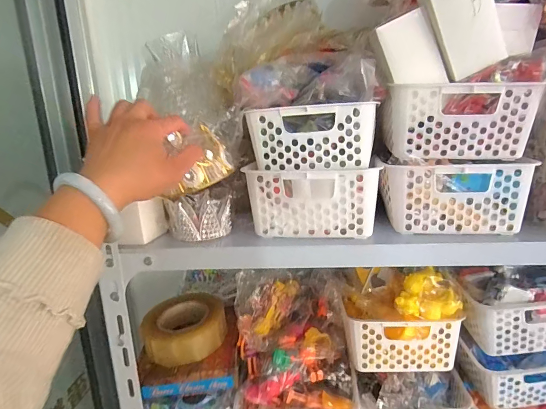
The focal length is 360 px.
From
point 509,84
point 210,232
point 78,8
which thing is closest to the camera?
point 509,84

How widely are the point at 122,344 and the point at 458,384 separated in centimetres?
50.4

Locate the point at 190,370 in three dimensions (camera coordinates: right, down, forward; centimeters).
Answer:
(-12.2, 24.8, 55.4)

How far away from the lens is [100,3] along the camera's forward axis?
0.711 m

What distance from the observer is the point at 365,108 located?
0.436m

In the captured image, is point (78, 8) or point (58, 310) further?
point (78, 8)

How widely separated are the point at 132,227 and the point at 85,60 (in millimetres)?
405

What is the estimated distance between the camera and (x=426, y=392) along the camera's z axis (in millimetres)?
510

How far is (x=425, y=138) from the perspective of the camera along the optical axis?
435mm

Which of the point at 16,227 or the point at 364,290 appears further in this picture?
the point at 364,290

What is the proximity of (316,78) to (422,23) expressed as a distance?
0.135 meters

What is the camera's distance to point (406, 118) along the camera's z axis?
1.420ft

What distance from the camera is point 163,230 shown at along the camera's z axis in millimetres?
534

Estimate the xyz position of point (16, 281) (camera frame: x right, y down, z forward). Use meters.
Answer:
(-0.195, 0.059, 0.295)

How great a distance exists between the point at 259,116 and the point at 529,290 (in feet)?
1.381

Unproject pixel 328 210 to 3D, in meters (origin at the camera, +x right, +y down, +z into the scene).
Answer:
(0.071, 0.008, 0.454)

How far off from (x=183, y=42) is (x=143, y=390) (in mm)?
550

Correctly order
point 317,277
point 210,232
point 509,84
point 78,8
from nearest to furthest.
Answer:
point 509,84, point 210,232, point 317,277, point 78,8

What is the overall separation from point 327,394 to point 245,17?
0.546 metres

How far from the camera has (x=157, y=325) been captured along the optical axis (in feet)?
1.979

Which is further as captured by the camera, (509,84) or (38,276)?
(509,84)

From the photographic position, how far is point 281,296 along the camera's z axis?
631 mm

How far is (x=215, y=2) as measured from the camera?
0.707 m
